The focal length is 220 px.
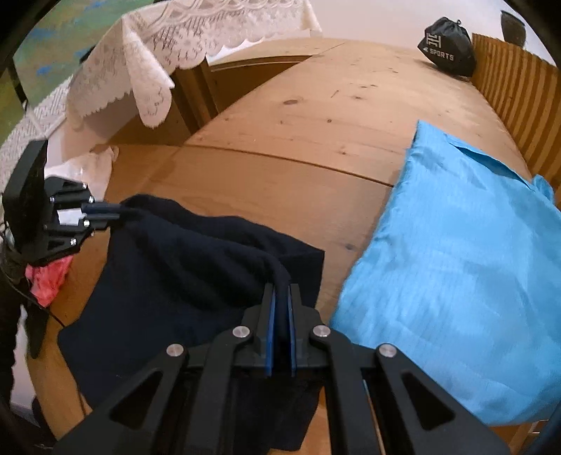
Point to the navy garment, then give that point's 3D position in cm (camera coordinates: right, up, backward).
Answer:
(182, 273), at (-7.0, -2.8, -14.4)

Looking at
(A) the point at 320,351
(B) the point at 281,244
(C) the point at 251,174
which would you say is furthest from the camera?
(C) the point at 251,174

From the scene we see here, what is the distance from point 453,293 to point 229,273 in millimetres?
139

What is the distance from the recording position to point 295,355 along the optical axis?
69 mm

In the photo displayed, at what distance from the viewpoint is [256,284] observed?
133 millimetres

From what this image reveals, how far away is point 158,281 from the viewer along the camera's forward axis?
0.486 ft

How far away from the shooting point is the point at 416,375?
5.0 centimetres

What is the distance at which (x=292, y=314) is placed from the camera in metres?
0.091

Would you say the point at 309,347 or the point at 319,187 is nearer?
the point at 309,347

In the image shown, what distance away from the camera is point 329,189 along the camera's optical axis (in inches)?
7.92

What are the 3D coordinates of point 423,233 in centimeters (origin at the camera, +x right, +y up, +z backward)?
(8.8, 0.1, -11.0)

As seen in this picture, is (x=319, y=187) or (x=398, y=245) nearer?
(x=398, y=245)

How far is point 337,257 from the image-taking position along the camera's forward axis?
165mm

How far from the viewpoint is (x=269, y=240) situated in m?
0.159

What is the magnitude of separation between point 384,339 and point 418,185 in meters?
0.107

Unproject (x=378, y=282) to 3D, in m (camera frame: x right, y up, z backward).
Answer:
(0.049, -0.024, -0.098)

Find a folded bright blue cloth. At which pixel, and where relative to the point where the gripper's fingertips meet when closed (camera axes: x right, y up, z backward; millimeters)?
[463, 266], offset (112, 17, 34)

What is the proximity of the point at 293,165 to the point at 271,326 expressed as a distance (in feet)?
0.610

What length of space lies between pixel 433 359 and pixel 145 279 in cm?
20.3
